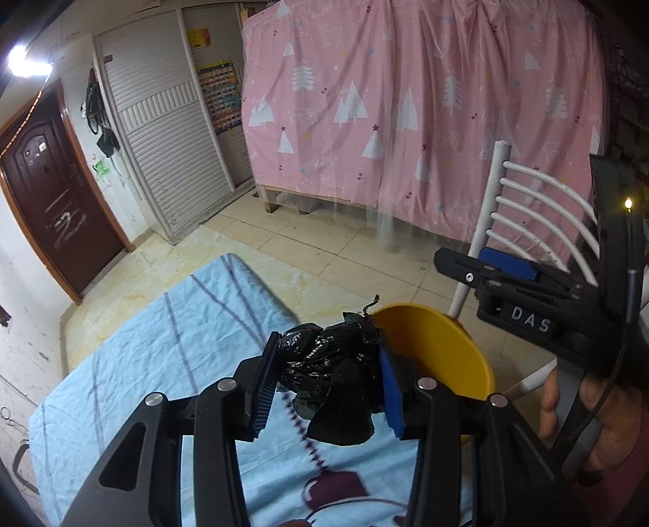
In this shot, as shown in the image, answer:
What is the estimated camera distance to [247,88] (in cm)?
122.5

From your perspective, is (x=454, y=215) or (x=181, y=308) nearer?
(x=181, y=308)

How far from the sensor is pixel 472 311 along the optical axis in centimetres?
104.6

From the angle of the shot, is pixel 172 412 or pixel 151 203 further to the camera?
pixel 151 203

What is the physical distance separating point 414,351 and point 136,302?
181.8cm

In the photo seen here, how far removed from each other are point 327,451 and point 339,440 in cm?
8.8

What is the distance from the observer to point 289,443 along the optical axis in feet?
0.52

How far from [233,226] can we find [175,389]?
5.894 ft

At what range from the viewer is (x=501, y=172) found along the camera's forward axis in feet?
1.08

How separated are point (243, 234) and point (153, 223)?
1.00 metres

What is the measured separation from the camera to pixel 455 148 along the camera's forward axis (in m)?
0.88

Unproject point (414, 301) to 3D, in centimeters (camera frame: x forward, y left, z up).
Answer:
(112.2, -41.8, -12.0)

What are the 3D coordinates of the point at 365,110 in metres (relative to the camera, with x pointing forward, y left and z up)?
(0.991, -0.189, 0.797)

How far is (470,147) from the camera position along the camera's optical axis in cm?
84.4

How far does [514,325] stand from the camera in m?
0.10

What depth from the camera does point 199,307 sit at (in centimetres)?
26.8

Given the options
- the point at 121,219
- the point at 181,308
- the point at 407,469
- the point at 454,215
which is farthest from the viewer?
the point at 121,219
